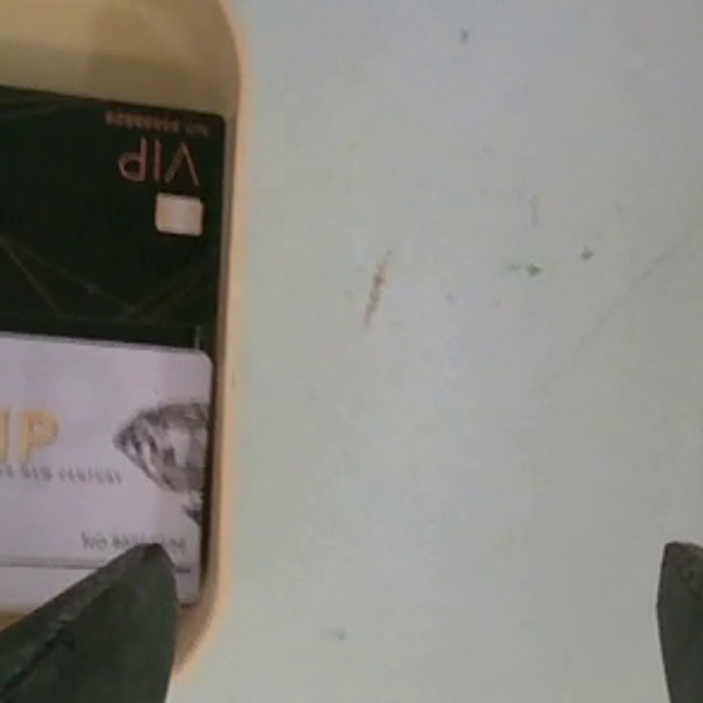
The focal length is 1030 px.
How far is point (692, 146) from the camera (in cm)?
32.5
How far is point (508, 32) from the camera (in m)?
0.304
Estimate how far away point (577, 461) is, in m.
0.321
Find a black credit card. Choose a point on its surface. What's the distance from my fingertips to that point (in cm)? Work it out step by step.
Where the fingertips would meet: at (414, 562), depth ≈ 14.9 cm
Black credit card: at (22, 203), depth ≈ 24.5 cm
Ahead = object depth − fingertip depth = 24.5 − 14.9 = 9.6 cm
Right of the fingertips ≈ -9.5 cm
Down from the fingertips ≈ -7.5 cm
Total distance = √(ahead² + right² + down²) = √(9.6² + (-9.5)² + (-7.5)²) = 15.4 cm
